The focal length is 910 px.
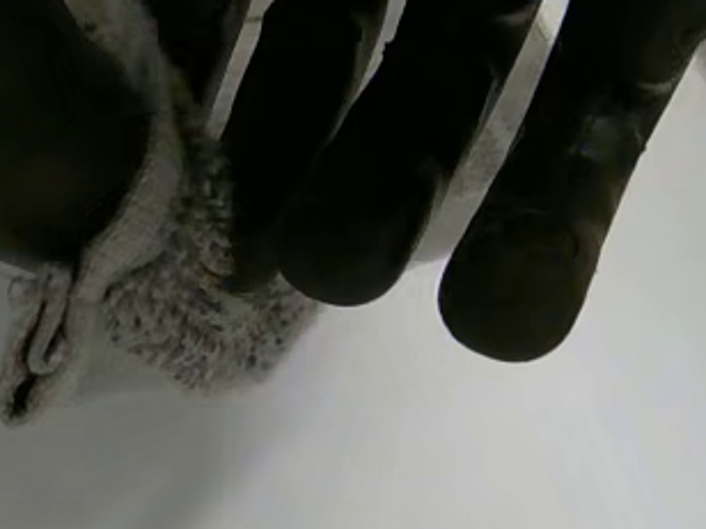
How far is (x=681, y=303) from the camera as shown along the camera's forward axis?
50.2 cm

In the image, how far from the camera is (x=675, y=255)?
0.514m

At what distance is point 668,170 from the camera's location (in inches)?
21.48

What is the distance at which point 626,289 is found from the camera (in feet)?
1.554

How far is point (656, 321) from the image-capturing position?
0.480 metres

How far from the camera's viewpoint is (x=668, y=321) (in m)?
0.487

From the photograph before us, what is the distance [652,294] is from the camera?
488 mm

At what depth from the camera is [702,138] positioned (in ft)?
1.923
